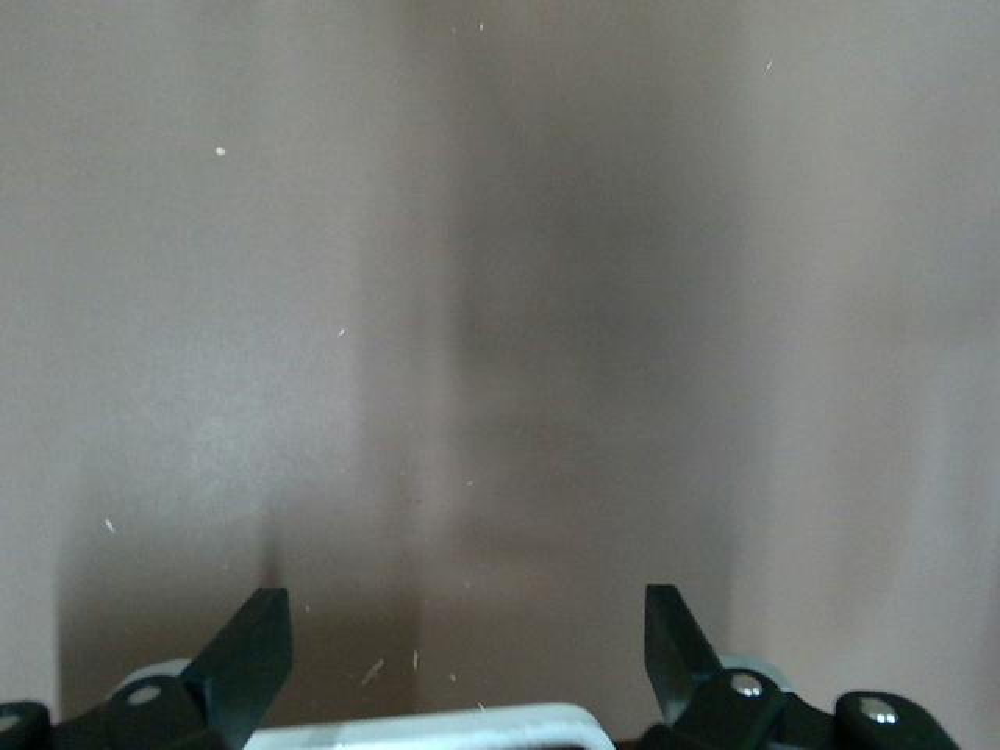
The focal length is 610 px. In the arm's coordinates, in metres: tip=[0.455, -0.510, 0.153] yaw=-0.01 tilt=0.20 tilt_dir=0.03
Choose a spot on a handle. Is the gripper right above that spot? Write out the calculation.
Handle: at (422, 727)
Spot straight below the gripper: (424, 475)
Error right in the image ~ -0.011 m
Error up in the image ~ -0.052 m
Image right, in the arm's axes = (cos(yaw), sin(yaw)) = (cos(-0.01), sin(-0.01)) = (1.000, -0.010)
Image up, in the arm's axes = (-sin(yaw), cos(yaw)) = (0.010, 1.000)
Move = error right * image right + error up * image up = -0.011 * (1.000, -0.010) + (-0.052) * (0.010, 1.000) = (-0.012, -0.052) m
New position = tip + move = (0.455, -0.510) + (-0.012, -0.052) = (0.443, -0.562) m
Length of the move = sqrt((-0.012)**2 + (-0.052)**2) = 0.053 m
Lined up (within 0.02 m)? 0.053 >= 0.02, so no
